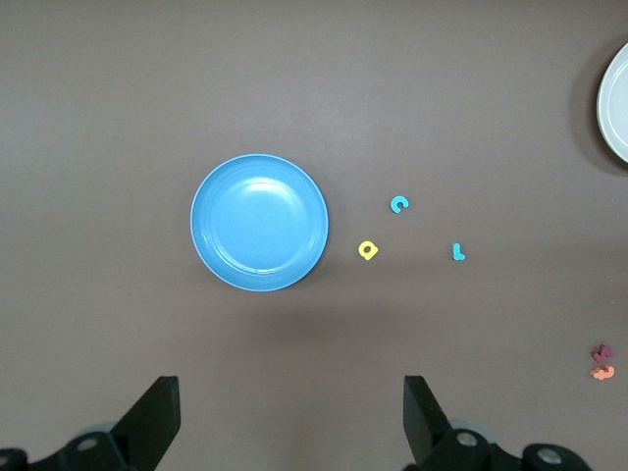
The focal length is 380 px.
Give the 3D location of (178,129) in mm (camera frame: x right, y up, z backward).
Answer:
(-201, 161, -549)

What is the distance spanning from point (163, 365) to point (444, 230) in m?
0.486

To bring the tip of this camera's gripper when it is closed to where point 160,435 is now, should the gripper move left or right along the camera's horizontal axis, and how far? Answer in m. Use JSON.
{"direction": "left", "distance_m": 0.044}

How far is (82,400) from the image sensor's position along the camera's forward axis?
62.0 cm

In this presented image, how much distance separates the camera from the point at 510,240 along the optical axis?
1.835ft

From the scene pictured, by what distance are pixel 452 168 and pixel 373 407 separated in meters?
0.390

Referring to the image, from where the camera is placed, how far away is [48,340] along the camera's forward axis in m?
0.605

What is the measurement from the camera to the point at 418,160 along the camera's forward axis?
0.546m

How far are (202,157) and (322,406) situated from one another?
0.429 metres

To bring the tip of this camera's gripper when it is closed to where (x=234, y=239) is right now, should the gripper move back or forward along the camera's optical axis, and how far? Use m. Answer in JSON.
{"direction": "forward", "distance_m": 0.399}

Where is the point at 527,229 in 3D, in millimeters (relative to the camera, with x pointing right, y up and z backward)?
(310, 16, -556)

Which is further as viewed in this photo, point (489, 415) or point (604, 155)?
point (489, 415)

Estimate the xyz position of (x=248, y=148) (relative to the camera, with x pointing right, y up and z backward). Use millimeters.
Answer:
(-99, 132, -551)

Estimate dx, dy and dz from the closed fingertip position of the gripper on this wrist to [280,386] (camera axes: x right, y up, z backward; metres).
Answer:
(-0.048, -0.171, -0.440)

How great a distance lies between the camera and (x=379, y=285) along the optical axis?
575mm

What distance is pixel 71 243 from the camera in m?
0.580

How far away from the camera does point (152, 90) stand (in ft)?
1.778

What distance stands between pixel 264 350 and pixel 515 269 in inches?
15.84

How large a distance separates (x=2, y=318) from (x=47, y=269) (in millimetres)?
115

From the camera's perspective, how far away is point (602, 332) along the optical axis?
576 millimetres

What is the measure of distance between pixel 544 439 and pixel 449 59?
60.4cm

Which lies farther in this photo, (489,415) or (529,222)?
(489,415)

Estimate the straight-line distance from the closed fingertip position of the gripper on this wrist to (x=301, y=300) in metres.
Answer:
0.419

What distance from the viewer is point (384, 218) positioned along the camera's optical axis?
56.0 cm

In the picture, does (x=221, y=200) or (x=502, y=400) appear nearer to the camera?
(x=221, y=200)
